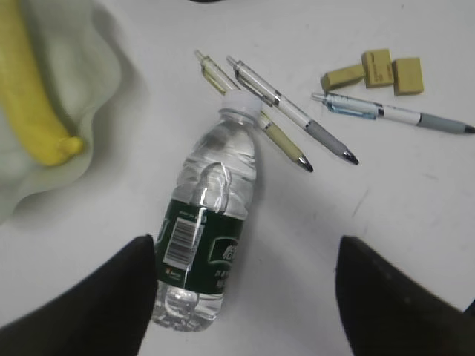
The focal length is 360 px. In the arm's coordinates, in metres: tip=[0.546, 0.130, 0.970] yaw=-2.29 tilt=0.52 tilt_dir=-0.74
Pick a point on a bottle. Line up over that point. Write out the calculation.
Bottle: at (208, 236)
Going straight down, the gripper lands at: (239, 243)
Offset right in the image ≈ -0.022 m
Offset up in the image ≈ 0.005 m
Image right, in the arm's axes = (cos(yaw), sin(yaw)) = (cos(-2.29), sin(-2.29)) = (-0.659, -0.752)
Image up, in the arm's axes = (-sin(yaw), cos(yaw)) = (0.752, -0.659)
Move = offset right × image right + offset up × image up = -0.022 × (-0.659, -0.752) + 0.005 × (0.752, -0.659) = (0.018, 0.013) m
New position = tip + move = (0.546, 0.130) + (0.018, 0.013) = (0.564, 0.143) m
Length of the move = √(0.018² + 0.013²) = 0.022 m
Lined up before moving (within 0.02 m)? 0.022 ≥ 0.02, so no
